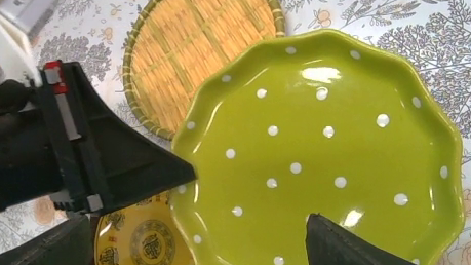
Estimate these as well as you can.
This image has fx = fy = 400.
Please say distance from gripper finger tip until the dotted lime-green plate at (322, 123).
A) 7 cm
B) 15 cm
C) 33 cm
B) 15 cm
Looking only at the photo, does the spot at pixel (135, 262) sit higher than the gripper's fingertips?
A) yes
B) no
B) no
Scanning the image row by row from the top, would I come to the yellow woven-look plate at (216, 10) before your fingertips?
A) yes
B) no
A) yes
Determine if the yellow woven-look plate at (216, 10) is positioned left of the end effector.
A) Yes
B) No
B) No
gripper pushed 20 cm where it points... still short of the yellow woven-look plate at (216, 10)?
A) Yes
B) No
A) Yes
